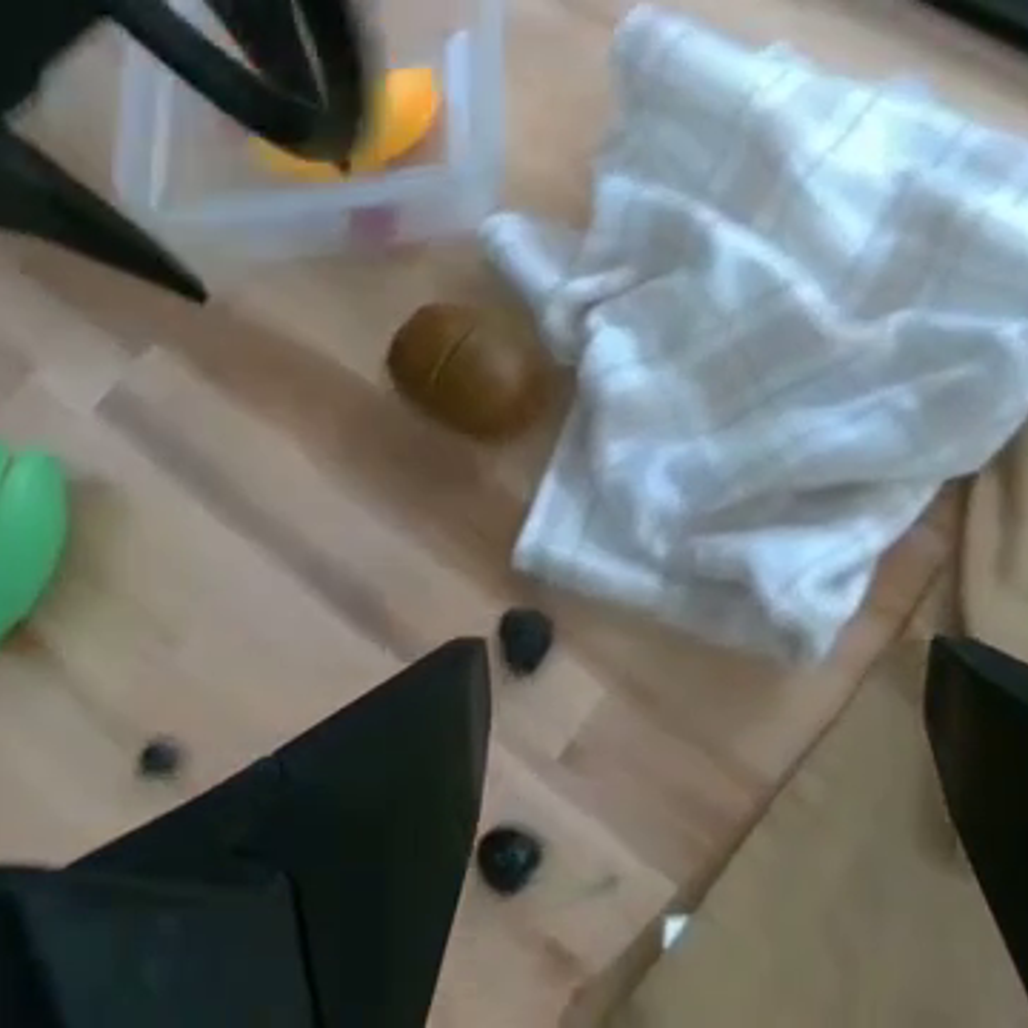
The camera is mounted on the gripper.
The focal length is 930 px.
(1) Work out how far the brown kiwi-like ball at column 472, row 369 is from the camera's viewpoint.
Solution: 38 cm.
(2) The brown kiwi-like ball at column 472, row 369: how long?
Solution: That's around 7 cm.
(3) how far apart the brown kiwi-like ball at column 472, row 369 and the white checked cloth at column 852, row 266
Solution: Roughly 16 cm in a straight line.
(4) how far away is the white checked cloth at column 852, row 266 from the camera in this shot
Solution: It's roughly 38 cm from the lens.
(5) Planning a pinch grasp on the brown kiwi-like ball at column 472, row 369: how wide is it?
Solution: Looks like 5 cm.
